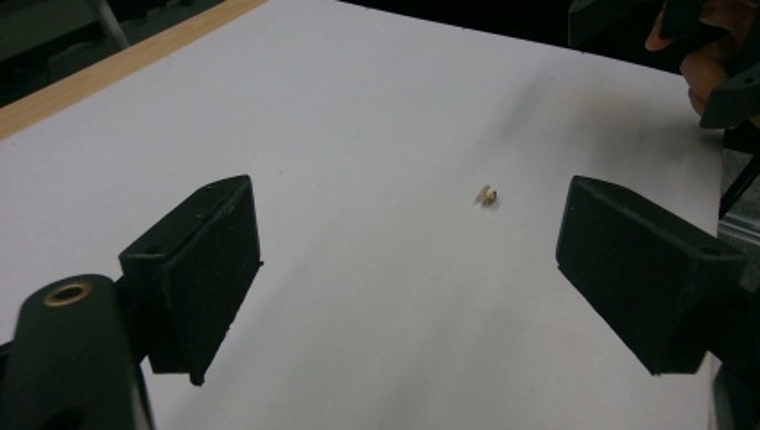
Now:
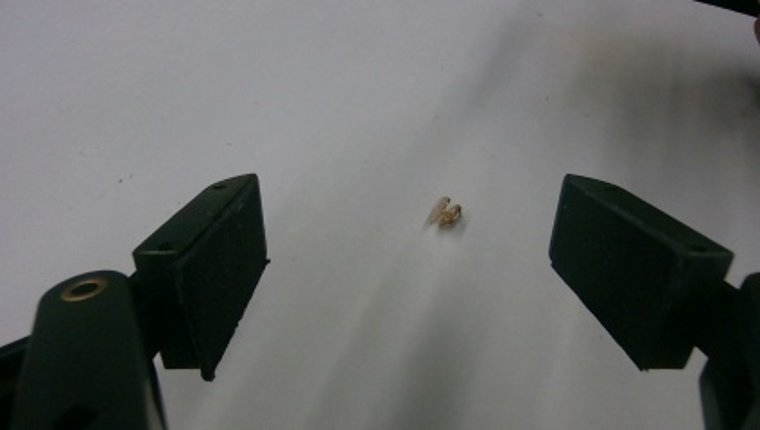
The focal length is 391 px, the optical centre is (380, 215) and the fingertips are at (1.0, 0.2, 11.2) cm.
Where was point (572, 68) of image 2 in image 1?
[572, 115]
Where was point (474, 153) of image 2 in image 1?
[504, 163]
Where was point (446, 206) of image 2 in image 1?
[487, 191]
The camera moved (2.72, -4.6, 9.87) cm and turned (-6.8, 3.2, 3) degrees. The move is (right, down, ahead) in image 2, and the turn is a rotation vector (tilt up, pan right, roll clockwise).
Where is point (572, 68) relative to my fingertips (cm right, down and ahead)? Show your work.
Match in image 1: (572, 115)
Lens distortion: small
With the camera's turn undone = (572, 115) rotated by (6.8, -3.2, -3) degrees = (546, 57)
Shift in x = 546 - 572 = -26 px
Pixels from centre = 546 - 380 = 166 px
Depth = (focal length * move right - pixels from centre * move ahead) / shift = (391 * 2.72 - 166 * 9.87) / (-26) = (1063.52 - 1638.42) / (-26) = -574.9 / (-26) = 22.1 cm
Right of the camera = (x - centre x) * depth / focal length = (572 - 380) * 22.1 / 391 = 10.9 cm
Down from the camera = (y - centre y) * depth / focal length = (68 - 215) * 22.1 / 391 = -8.3 cm
From the fingertips = (right, down, depth) - fingertips = (10.9, -8.3, 22.1) - (1.0, 0.2, 11.2) = (9.9, -8.5, 10.9) cm
Would the fingertips close on that exact spot? no
